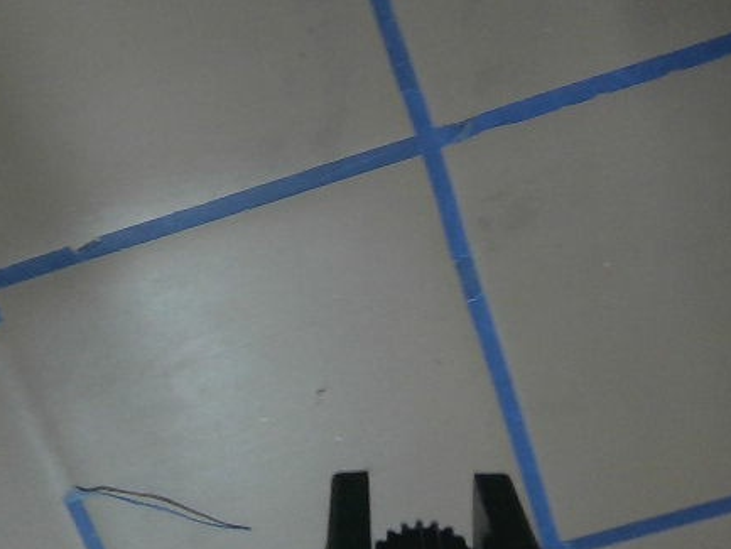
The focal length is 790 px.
- Please report the distance between the lens and pixel x=247, y=122. Reply in plain English.
- It's roughly 38.5cm from the lens.
- Please report the distance between the lens and pixel x=571, y=362. Reply in plain English.
- It's roughly 41.7cm from the lens.
- Please report the distance between the lens and pixel x=4, y=318. Reply in plain English.
- It's roughly 41.5cm from the lens.
- Please report the distance between the lens and pixel x=93, y=372. Reply in plain English.
- It's roughly 42.2cm from the lens.
- Please report the distance between the lens and pixel x=34, y=218. Reply in plain English.
- It's roughly 40.0cm from the lens.
- Please report the distance between the lens and pixel x=292, y=184. Reply in plain English.
- It's roughly 39.3cm from the lens.
